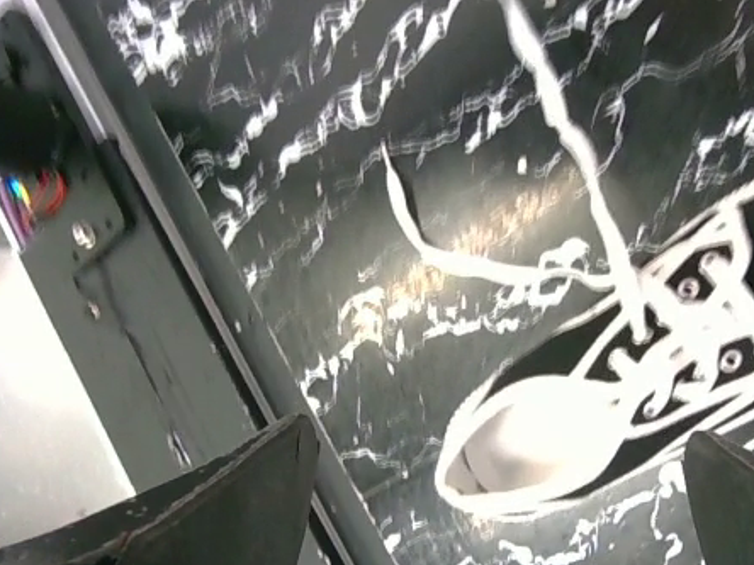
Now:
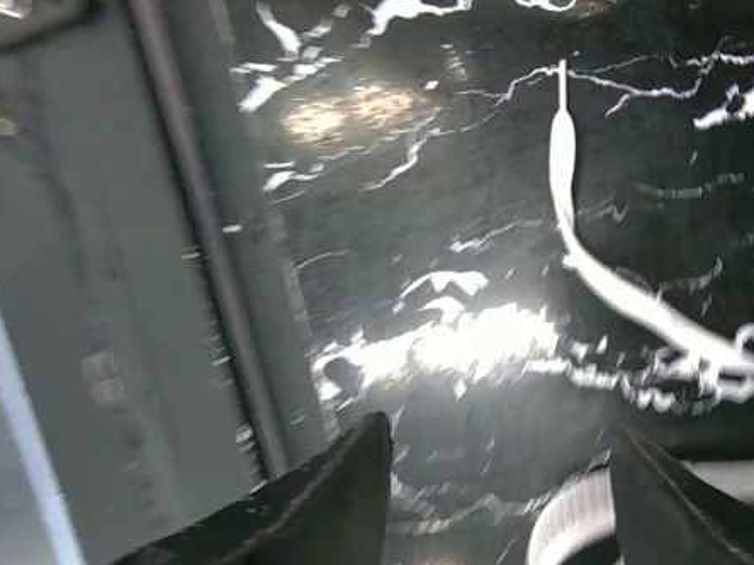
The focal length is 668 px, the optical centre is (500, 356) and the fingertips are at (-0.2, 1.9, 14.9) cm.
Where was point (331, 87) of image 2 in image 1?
[266, 213]
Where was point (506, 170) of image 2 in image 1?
[373, 220]
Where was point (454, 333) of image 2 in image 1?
[376, 333]
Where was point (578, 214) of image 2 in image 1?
[421, 228]
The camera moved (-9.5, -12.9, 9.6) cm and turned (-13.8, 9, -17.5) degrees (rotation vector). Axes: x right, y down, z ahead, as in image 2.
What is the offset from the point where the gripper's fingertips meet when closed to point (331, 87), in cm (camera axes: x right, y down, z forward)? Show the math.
Match in image 1: (266, 213)
Lens distortion: small
With the camera's turn undone = (266, 213) rotated by (13.8, -9, 17.5) degrees = (202, -80)
Parallax in y = -80 − 87 = -167 px
Pixels from centre = -80 − 356 = -436 px
Depth = (focal length × move down − pixels from centre × move ahead) / parallax = (668 × (-12.9) − (-436) × 9.6) / (-167) = (-8617.2 − (-4185.6)) / (-167) = -4431.6 / (-167) = 26.5 cm
Right of the camera ≈ -6.8 cm
Down from the camera ≈ -10.8 cm
From the fingertips = (right, down, depth) − fingertips = (-6.8, -10.8, 26.5) − (-0.2, 1.9, 14.9) = (-6.6, -12.7, 11.6) cm
Is that point where the fingertips would close? no
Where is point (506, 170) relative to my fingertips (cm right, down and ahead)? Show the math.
Match in image 1: (373, 220)
Lens distortion: small
With the camera's turn undone = (373, 220) rotated by (13.8, -9, 17.5) degrees = (325, -22)
Parallax in y = -22 − 170 = -192 px
Pixels from centre = -22 − 356 = -378 px
Depth = (focal length × move down − pixels from centre × move ahead) / parallax = (668 × (-12.9) − (-378) × 9.6) / (-192) = (-8617.2 − (-3628.8)) / (-192) = -4988.4 / (-192) = 26.0 cm
Right of the camera = (x − centre x) × depth / focal length = (506 − 500) × 26.0 / 668 = 0.2 cm
Down from the camera = (y − centre y) × depth / focal length = (170 − 356) × 26.0 / 668 = -7.2 cm
From the fingertips = (right, down, depth) − fingertips = (0.2, -7.2, 26.0) − (-0.2, 1.9, 14.9) = (0.4, -9.1, 11.1) cm
Is that point where the fingertips would close? no
